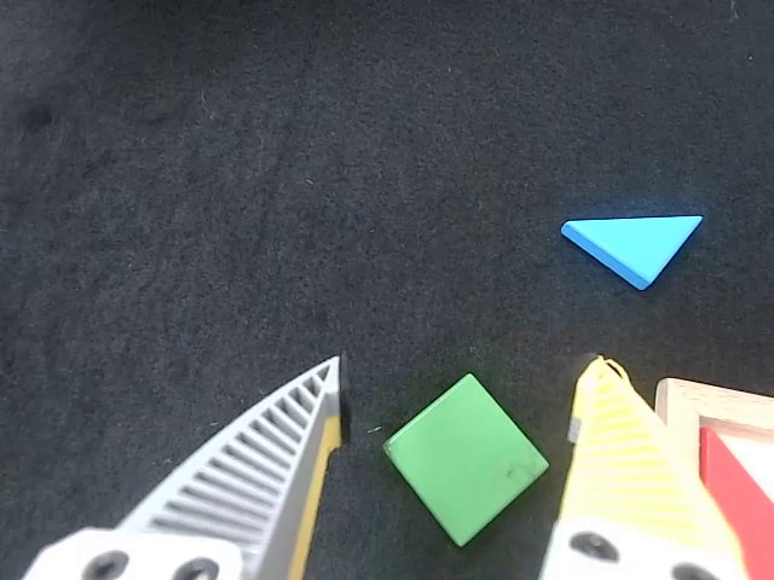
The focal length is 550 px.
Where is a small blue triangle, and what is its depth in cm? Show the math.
Location: (635, 242)
Edges: (631, 218), (633, 286)
Apparent span = √((633 − 631)² + (286 − 218)²) = 68 px
Actual span ≈ 2.4 cm
Distance = focal length × actual span / apparent span = 550 × 2.4 / 68 = 19.4 cm
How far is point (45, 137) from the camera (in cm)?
21.5
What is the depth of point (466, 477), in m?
0.159
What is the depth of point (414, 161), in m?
0.209
